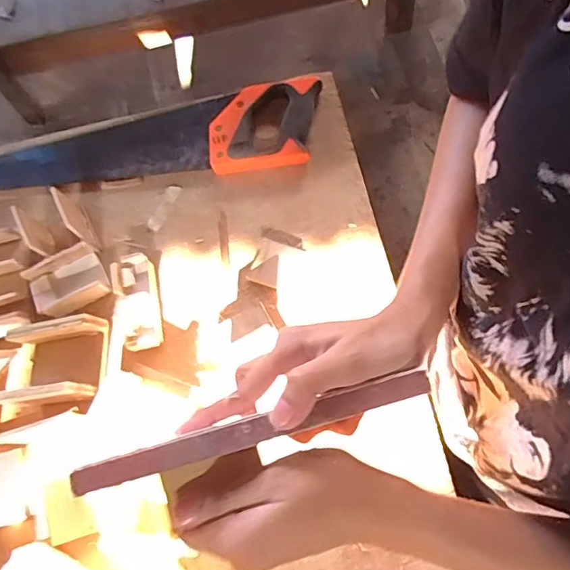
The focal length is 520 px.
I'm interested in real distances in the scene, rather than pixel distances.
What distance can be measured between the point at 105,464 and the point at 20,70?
1534mm

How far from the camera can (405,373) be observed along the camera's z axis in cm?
28.6

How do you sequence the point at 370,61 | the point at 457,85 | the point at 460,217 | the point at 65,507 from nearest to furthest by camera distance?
the point at 460,217 < the point at 457,85 < the point at 65,507 < the point at 370,61

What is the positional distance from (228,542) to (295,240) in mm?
401

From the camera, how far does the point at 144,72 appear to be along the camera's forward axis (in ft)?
5.38

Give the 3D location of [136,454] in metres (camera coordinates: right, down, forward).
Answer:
(-0.073, 0.085, 0.269)

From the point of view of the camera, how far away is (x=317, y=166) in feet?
2.10

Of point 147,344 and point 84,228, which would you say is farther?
point 84,228

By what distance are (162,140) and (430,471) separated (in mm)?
512

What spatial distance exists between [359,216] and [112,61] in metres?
1.25

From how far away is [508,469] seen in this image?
284 millimetres

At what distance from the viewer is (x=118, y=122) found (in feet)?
2.29

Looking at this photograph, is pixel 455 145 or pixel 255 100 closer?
pixel 455 145

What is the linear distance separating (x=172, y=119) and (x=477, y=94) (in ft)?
1.43

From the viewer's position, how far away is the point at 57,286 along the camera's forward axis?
2.051ft

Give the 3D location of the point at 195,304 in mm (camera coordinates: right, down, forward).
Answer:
(-101, 23, 614)

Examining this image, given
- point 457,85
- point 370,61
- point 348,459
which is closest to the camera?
point 348,459

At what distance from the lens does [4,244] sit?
2.151 feet

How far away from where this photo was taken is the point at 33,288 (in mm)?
617

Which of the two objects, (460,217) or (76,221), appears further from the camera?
(76,221)

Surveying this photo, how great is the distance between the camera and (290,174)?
0.65 meters

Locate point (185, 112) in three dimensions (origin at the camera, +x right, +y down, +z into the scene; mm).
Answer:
(-127, -224, 687)

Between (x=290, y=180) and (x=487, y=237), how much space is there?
1.379 ft
